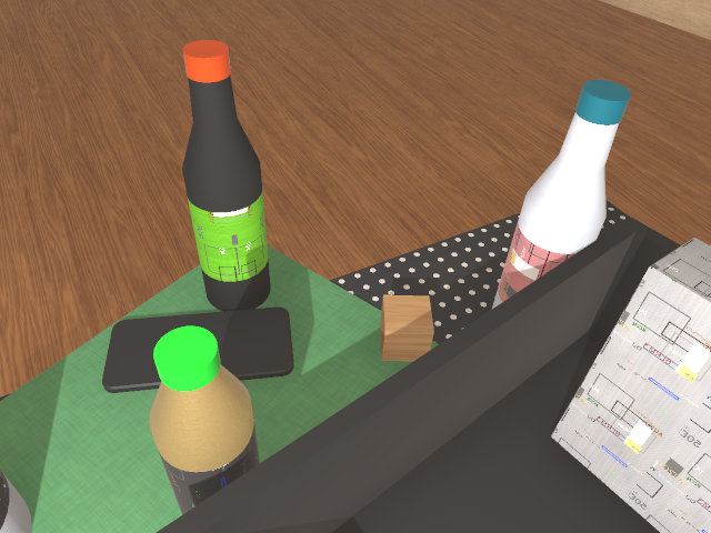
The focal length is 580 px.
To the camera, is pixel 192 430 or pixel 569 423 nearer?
pixel 192 430

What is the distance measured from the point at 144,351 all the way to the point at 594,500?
1.191 ft

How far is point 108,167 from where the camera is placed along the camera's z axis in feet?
6.076

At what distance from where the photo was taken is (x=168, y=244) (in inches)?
62.73

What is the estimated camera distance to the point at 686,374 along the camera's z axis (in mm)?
336

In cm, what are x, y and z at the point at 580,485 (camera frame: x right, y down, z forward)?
(16.1, 15.7, 41.5)

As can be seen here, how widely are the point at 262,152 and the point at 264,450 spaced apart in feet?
5.341

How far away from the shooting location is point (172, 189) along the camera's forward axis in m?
1.780

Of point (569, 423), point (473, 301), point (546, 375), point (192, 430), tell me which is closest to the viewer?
point (192, 430)

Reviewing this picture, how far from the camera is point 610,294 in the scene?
48.7cm

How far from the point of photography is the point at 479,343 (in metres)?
0.361

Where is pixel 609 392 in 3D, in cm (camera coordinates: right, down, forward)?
(16.7, 8.3, 38.2)

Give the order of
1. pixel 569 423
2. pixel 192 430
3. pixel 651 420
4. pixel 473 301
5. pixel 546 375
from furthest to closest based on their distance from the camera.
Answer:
1. pixel 473 301
2. pixel 546 375
3. pixel 569 423
4. pixel 651 420
5. pixel 192 430

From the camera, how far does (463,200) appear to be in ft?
5.907

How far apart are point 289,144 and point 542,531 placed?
1.747 m

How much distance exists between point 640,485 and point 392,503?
166 millimetres

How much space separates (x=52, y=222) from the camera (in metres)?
1.641

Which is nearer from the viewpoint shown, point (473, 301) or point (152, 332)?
point (152, 332)

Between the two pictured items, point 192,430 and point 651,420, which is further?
point 651,420

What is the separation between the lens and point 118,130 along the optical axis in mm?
2016

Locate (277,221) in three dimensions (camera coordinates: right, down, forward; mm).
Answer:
(-228, -131, 1687)

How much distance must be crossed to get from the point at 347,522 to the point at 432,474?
7.1cm

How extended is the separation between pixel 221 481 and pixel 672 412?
0.269 metres
